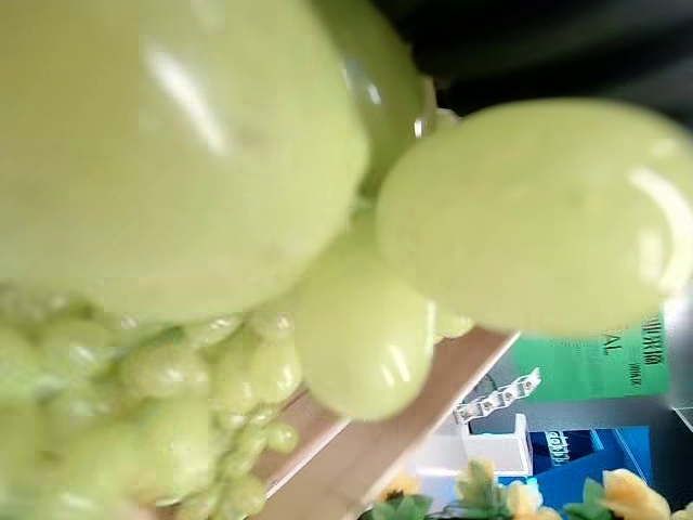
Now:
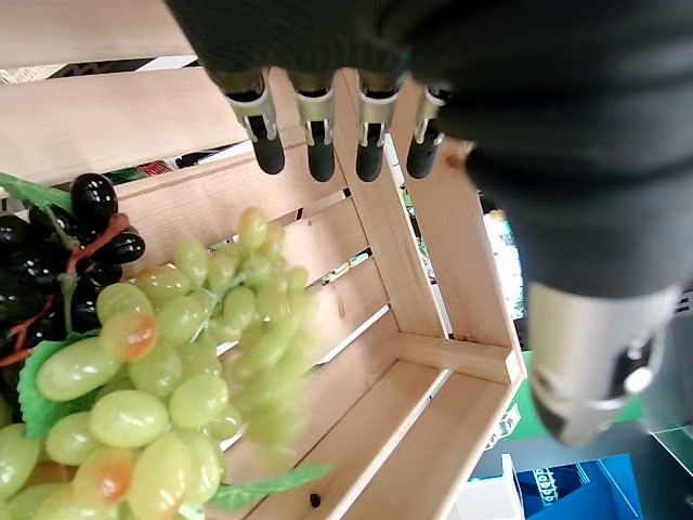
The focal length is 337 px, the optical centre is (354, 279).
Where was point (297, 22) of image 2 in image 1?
moved
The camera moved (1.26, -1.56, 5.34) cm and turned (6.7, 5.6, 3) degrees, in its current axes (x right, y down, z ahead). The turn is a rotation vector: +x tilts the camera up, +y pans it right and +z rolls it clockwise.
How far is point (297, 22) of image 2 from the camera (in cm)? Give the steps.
In image 1: it moved, so can't triangulate
Depth ≈ 6.3 cm
